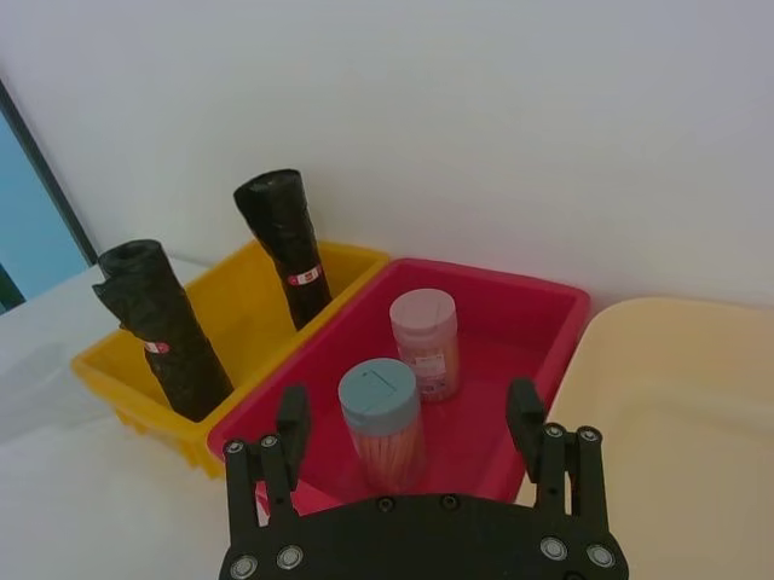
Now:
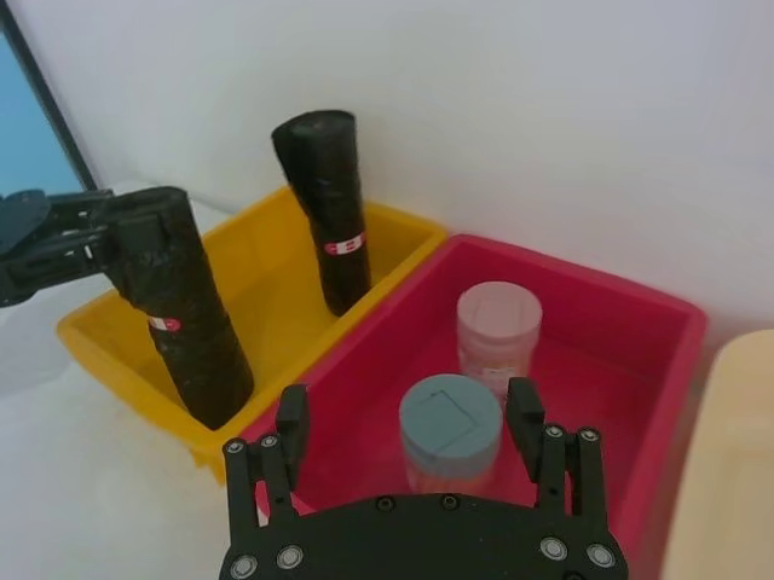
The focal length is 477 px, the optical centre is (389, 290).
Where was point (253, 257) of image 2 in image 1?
[234, 299]
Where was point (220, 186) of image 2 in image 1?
[205, 245]
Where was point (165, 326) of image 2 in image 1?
[157, 349]
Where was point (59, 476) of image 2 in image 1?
[76, 490]
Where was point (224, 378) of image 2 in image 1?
[209, 391]
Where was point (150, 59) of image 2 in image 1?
[139, 146]
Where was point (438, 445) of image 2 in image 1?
[366, 407]
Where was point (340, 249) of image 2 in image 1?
[300, 280]
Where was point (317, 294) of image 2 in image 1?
[290, 324]
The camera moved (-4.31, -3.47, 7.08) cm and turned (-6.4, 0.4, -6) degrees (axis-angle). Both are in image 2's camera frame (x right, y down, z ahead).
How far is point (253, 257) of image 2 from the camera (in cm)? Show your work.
Same point in image 1: (234, 299)
Lens distortion: small
Without the rotation = (234, 299) rotated by (6.4, -0.4, 6) degrees = (232, 229)
Parallax in y = 229 - 257 = -28 px
Pixels from centre = 229 - 290 = -61 px
Depth = (focal length * move down - pixels from centre * move ahead) / parallax = (477 * (-3.47) - (-61) * 7.08) / (-28) = (-1655.19 - (-431.88)) / (-28) = -1223.31 / (-28) = 43.7 cm
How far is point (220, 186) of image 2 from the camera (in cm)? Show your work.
Same point in image 1: (205, 245)
Lens distortion: small
Without the rotation = (205, 245) rotated by (6.4, -0.4, 6) degrees = (206, 171)
Parallax in y = 171 - 186 = -15 px
Pixels from centre = 171 - 290 = -119 px
Depth = (focal length * move down - pixels from centre * move ahead) / parallax = (477 * (-3.47) - (-119) * 7.08) / (-15) = (-1655.19 - (-842.52)) / (-15) = -812.67 / (-15) = 54.2 cm
